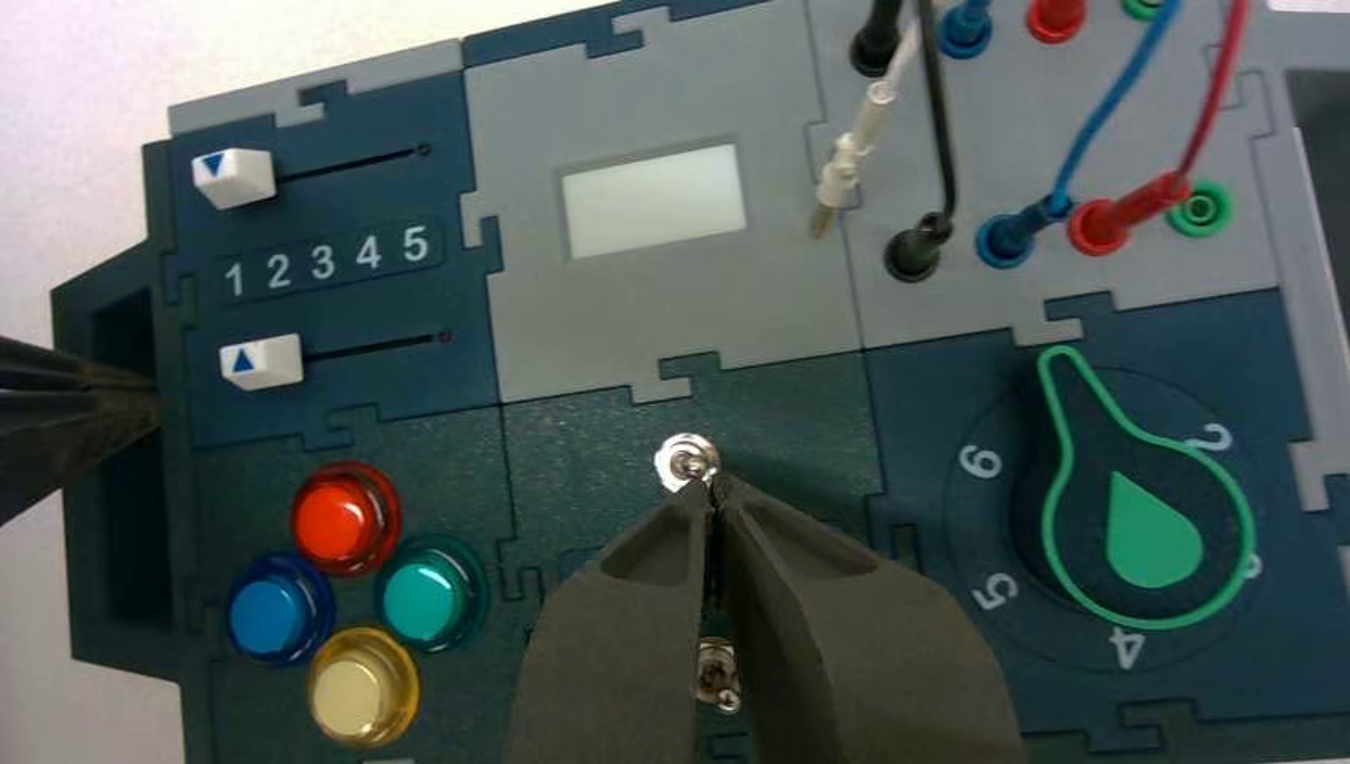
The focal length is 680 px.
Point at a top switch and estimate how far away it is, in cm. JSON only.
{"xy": [231, 174], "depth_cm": 19.9}
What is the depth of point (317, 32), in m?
0.219
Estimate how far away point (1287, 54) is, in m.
0.171
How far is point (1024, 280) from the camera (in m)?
0.177
